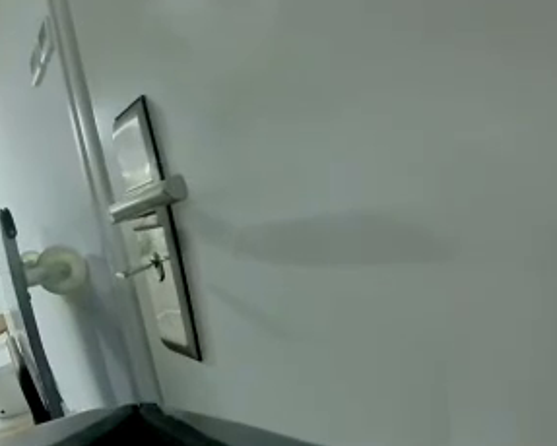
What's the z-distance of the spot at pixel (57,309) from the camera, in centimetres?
Around 86.6 cm
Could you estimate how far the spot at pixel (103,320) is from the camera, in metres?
Around 0.568 m
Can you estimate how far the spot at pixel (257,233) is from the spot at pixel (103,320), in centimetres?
Around 53.0 cm
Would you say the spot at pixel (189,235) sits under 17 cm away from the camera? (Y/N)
N
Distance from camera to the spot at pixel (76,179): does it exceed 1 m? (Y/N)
N
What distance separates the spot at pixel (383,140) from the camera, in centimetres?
Around 19.6 cm
